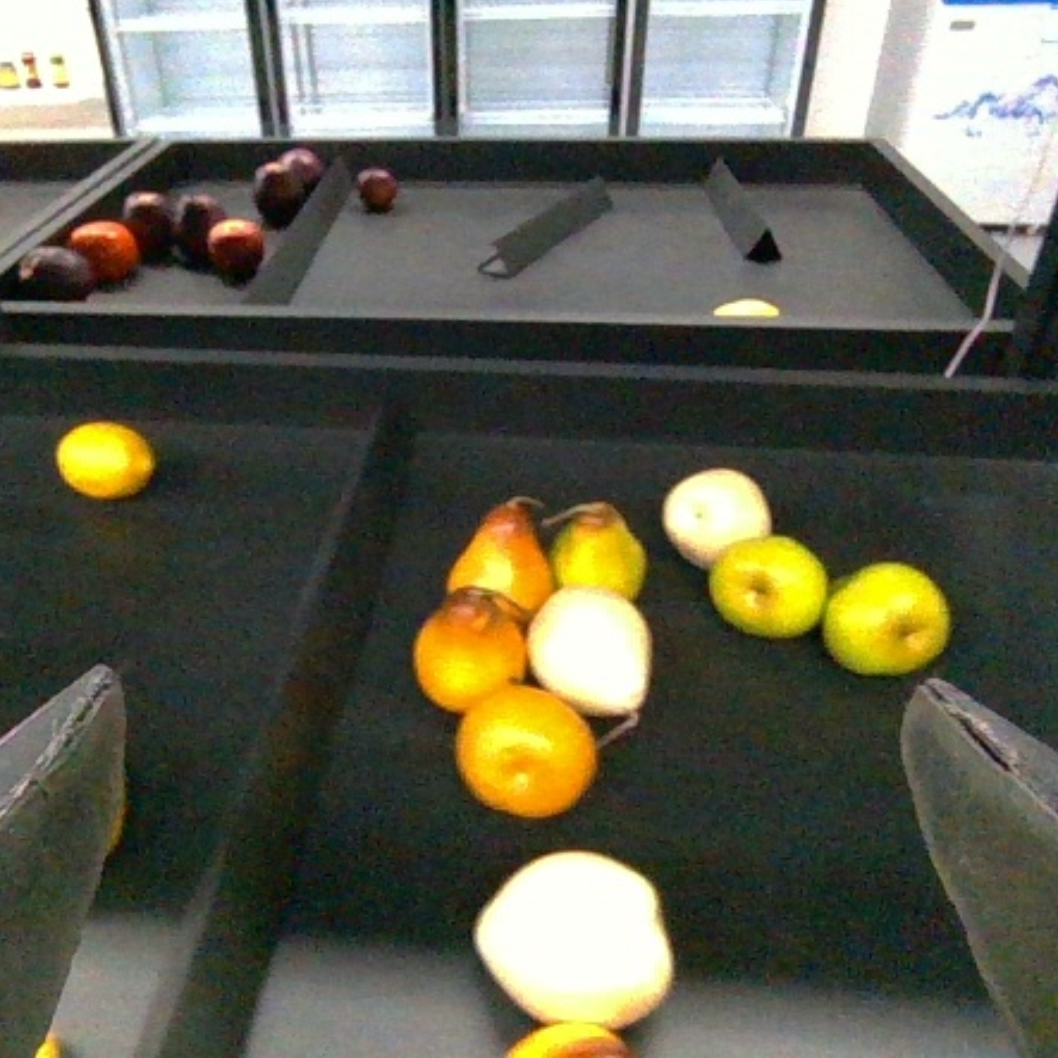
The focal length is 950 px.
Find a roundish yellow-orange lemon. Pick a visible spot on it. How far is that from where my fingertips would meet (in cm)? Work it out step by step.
Where the fingertips would meet: pixel (510, 710), depth ~ 10.0 cm
Roundish yellow-orange lemon: pixel (108, 459), depth ~ 85.7 cm
Ahead = object depth - fingertip depth = 85.7 - 10.0 = 75.7 cm
Right of the fingertips ~ -30.3 cm
Down from the fingertips ~ -5.6 cm
Distance = sqrt(ahead**2 + right**2 + down**2) = sqrt(75.7**2 + (-30.3)**2 + (-5.6)**2) = 81.7 cm
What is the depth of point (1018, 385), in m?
0.861
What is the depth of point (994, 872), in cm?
8.6
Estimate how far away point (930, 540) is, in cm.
78.3
